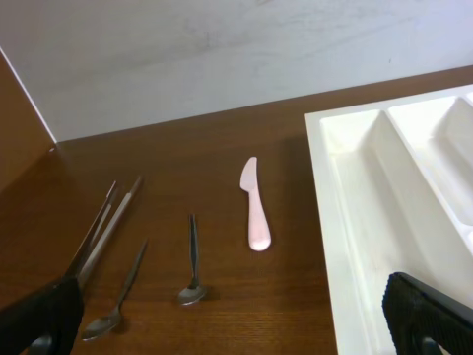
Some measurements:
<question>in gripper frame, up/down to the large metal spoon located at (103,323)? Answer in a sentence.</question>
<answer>In the tool frame, the up-or-down offset from the tool line to the large metal spoon located at (103,323) is 0.168 m down.</answer>
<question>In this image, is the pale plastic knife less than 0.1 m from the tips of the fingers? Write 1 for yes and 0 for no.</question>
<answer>0</answer>
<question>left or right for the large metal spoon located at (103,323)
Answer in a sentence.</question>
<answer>Relative to the end effector, the large metal spoon located at (103,323) falls on the left.</answer>
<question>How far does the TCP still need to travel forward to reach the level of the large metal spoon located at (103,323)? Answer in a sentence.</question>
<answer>The along-axis distance from the fingertips to the large metal spoon located at (103,323) works out to 0.126 m.</answer>
